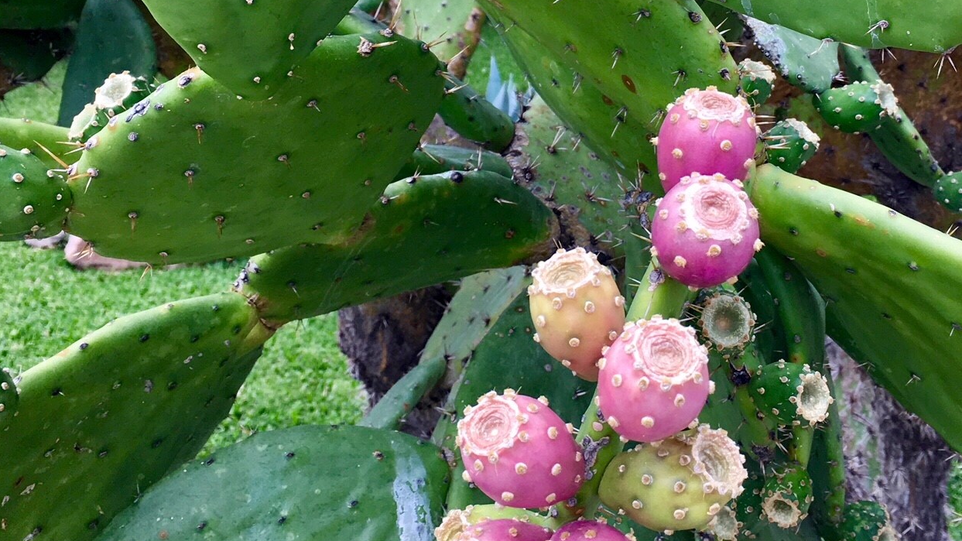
**Question:** To pick up the fruit with pink skin at (519,450), how wide is it across?
**Answer:** roughly 4.7 centimeters

**Question:** how wide would u say the unripe green fruit at (676,481) is
**Answer:** roughly 4.2 centimeters

**Question:** Give the depth of the unripe green fruit at (676,481) relative to the camera.
**Answer:** roughly 63.3 centimeters

**Question:** How much length does the unripe green fruit at (676,481) have?
**Answer:** roughly 6.7 centimeters

